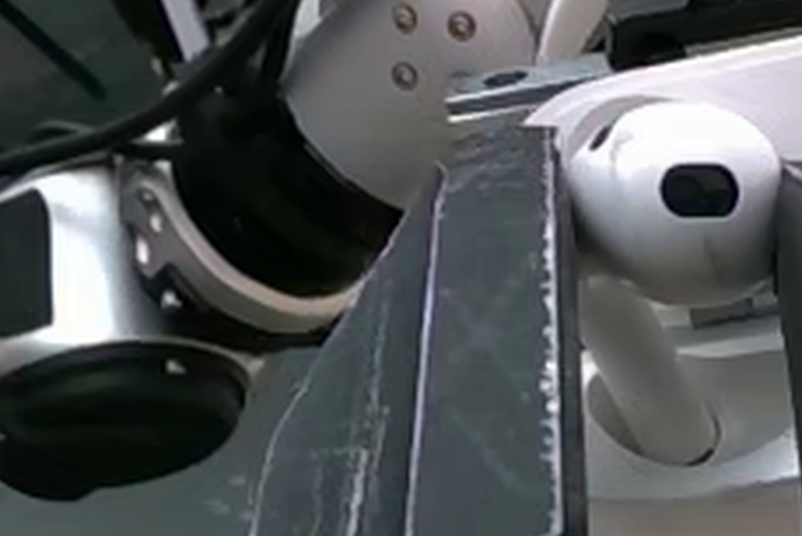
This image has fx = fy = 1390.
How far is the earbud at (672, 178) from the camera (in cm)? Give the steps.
Real size ≈ 1.5 cm
Edge pixels: (672, 103), (672, 303)
Size in pixels = 303 - 103 = 200 px
Depth = focal length · real size / size in pixels = 1390 · 1.5 / 200 = 10.4 cm
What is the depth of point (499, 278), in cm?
7.6
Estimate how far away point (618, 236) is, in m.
0.10
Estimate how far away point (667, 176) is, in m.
0.10
